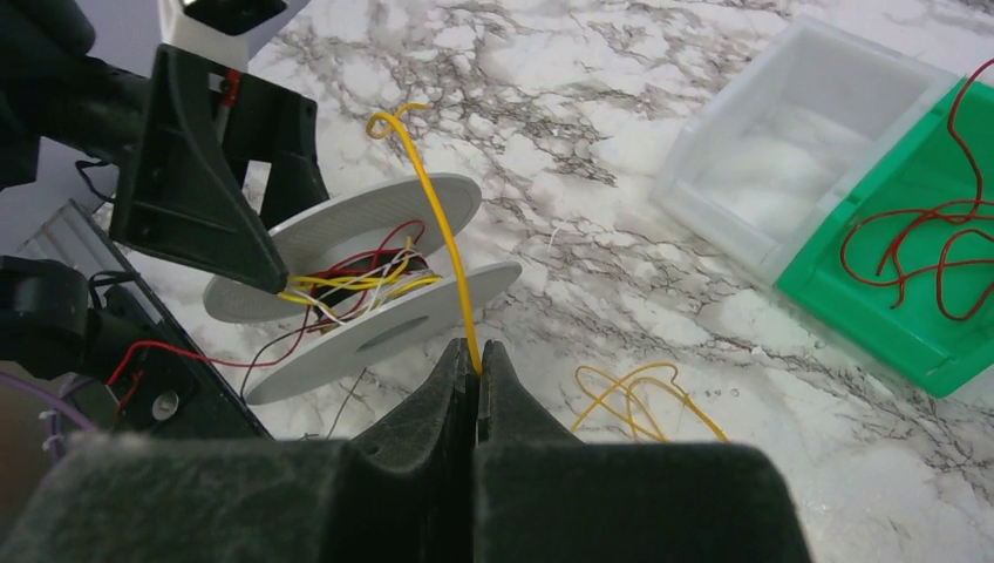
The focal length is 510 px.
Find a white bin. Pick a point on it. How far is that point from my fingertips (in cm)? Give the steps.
Where the fingertips would meet: at (482, 349), depth: about 14.9 cm
White bin: at (791, 134), depth: about 44.5 cm
Ahead = object depth - fingertip depth = 44.5 - 14.9 = 29.6 cm
Right of the fingertips: about 26.3 cm
Down from the fingertips: about -15.2 cm
Straight-line distance = sqrt(ahead^2 + right^2 + down^2) = sqrt(29.6^2 + 26.3^2 + (-15.2)^2) = 42.4 cm
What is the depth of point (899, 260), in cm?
38.0
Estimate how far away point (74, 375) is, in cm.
54.8
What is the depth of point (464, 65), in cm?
58.7
